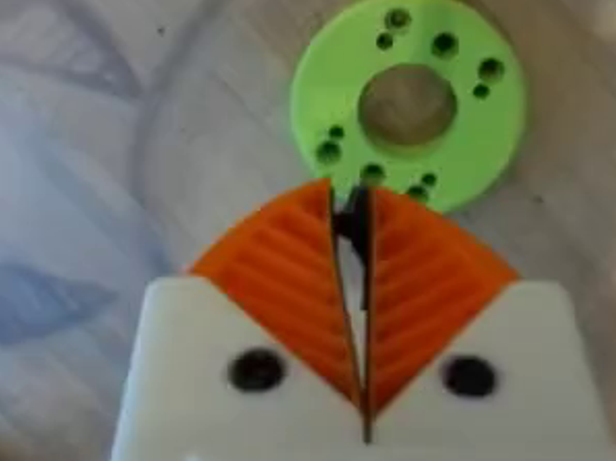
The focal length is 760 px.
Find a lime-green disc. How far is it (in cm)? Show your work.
Position in the image: (406, 27)
Edges: (294, 74), (523, 117)
Span in the image = √((523 - 294)² + (117 - 74)²) = 233 px
True span ≈ 8.6 cm
Depth = focal length · true span / span in the image = 760 · 8.6 / 233 = 28.1 cm
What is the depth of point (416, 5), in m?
0.268
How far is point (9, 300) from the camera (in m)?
0.348
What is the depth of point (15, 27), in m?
0.302
